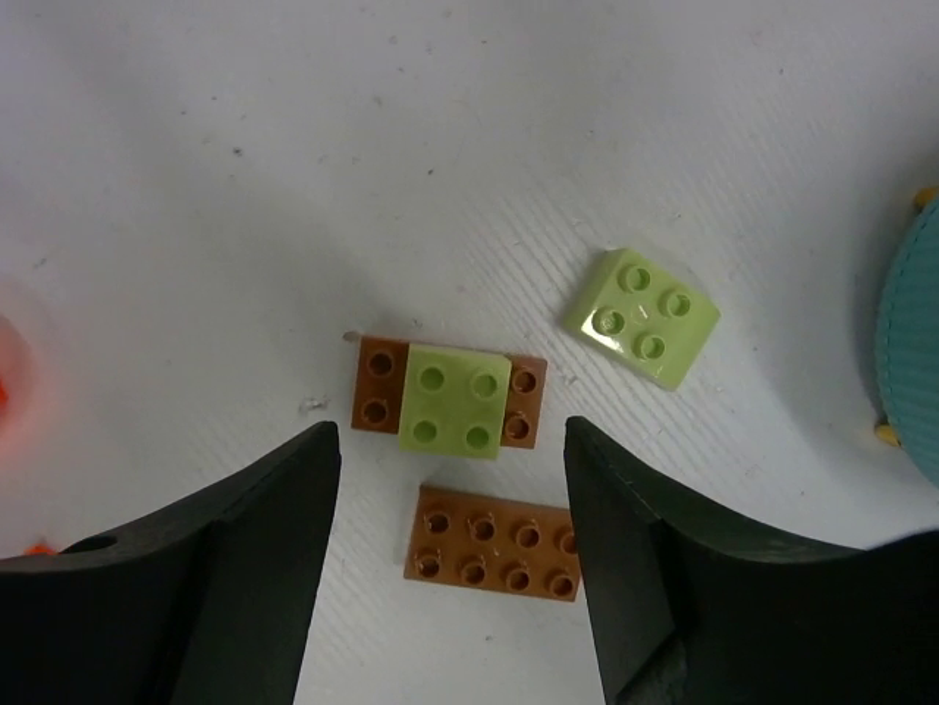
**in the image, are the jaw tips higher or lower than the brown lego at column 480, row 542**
Higher

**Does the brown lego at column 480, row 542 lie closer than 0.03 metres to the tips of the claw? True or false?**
False

